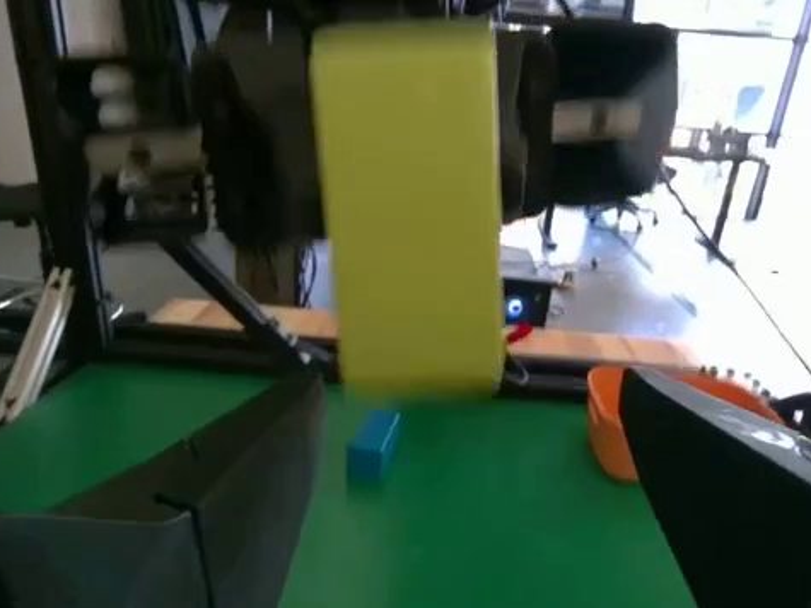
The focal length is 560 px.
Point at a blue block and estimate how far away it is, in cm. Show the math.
Location: (371, 446)
Edge pixels: (360, 481), (382, 411)
Span in the image = √((382 - 360)² + (481 - 411)²) = 73 px
Real span ≈ 6.3 cm
Depth = focal length · real span / span in the image = 560 · 6.3 / 73 = 48.3 cm
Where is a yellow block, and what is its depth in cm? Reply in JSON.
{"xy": [431, 190], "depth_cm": 8.3}
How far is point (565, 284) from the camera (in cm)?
337.2
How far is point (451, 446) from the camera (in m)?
0.501
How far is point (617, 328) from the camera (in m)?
2.827
